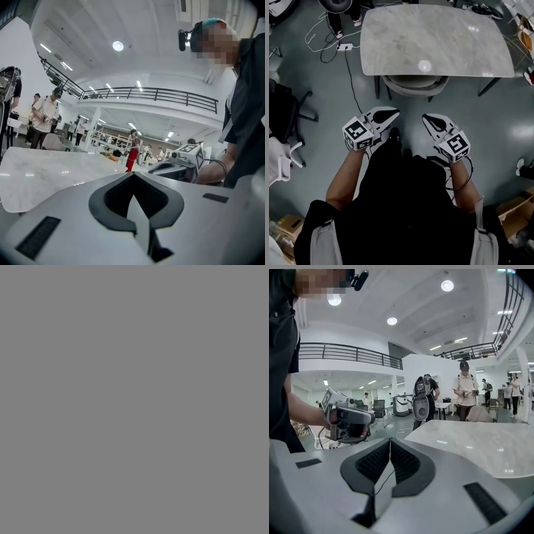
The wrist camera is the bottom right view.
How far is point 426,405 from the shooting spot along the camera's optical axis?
57.65 inches

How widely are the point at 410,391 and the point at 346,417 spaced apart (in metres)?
4.86

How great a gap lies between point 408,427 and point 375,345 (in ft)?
15.28

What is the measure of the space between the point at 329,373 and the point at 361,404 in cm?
267.3

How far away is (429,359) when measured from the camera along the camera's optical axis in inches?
151.46

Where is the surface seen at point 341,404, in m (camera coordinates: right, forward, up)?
(-0.167, 0.180, -0.010)

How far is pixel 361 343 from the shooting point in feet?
10.52

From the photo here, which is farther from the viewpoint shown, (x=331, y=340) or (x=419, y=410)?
(x=331, y=340)

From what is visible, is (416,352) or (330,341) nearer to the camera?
(330,341)

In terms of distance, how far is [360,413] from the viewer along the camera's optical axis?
163 millimetres

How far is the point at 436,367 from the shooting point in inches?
145.37

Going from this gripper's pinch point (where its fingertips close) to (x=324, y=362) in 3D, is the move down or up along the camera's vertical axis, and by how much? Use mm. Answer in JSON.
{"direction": "up", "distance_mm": 1544}

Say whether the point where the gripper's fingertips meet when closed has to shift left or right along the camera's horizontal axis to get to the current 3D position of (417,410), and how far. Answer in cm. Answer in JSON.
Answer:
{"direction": "right", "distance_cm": 34.2}

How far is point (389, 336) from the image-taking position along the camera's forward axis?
4311 millimetres

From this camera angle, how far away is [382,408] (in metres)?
2.83

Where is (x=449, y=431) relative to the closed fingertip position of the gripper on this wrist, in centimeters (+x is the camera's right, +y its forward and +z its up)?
(44.9, 51.5, -21.3)

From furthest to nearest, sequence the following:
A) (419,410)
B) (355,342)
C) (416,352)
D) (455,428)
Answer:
(416,352) > (355,342) > (419,410) > (455,428)

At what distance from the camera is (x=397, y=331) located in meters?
4.74

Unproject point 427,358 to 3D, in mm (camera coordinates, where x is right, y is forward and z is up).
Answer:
(1464, 3903, 2305)

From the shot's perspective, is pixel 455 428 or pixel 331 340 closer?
pixel 455 428

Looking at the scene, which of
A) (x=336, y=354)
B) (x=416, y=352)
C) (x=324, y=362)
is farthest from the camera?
(x=416, y=352)

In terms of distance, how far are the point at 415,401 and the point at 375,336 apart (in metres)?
4.89

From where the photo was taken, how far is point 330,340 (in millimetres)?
2085

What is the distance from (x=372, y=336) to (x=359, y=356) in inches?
69.77

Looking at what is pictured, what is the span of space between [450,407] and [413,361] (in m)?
3.29

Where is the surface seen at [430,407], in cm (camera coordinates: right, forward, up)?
(58.9, 154.6, -12.0)

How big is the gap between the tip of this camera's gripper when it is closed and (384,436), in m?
2.21
